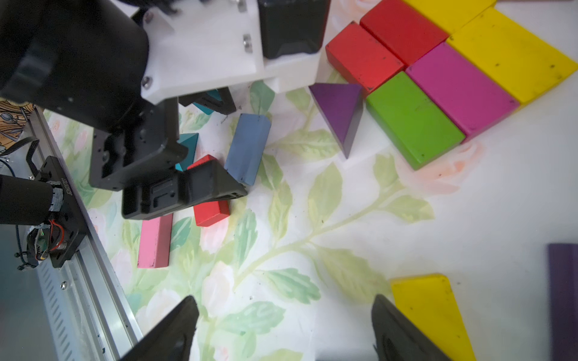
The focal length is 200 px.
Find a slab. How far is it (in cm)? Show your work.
Position in the image: (466, 94)
Opposite edges: (431, 51), (493, 124)
Size in the image = √((493 − 431)² + (124 − 51)²) = 96 px
Physical size ≈ 5.9 cm
Depth = focal length × physical size ÷ size in the image = 200 × 5.9 ÷ 96 = 12.3 cm
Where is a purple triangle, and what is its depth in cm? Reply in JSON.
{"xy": [338, 98], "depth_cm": 14.1}
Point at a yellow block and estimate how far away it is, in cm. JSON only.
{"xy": [422, 295], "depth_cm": 11.5}
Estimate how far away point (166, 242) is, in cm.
21.2
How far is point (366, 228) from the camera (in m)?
0.145
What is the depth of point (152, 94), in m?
0.096
